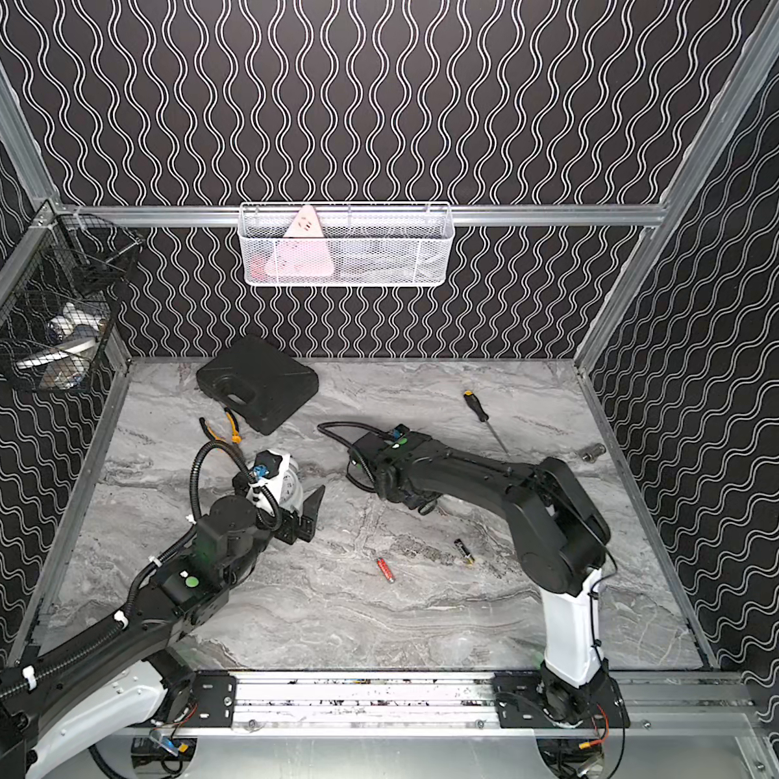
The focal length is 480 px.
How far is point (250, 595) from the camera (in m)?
0.87
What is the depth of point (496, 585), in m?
0.88
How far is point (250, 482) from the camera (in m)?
0.65
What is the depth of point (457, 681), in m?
0.79
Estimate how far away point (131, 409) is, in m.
1.15
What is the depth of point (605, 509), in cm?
97.2
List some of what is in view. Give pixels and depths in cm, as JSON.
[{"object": "black gold AA battery", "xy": [469, 558], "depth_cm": 90.1}]
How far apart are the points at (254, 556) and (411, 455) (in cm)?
25.9
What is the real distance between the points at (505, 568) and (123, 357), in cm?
101.2
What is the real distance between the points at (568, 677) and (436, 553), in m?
0.31
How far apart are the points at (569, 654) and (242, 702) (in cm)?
49.6
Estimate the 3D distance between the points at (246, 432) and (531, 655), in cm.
69.4
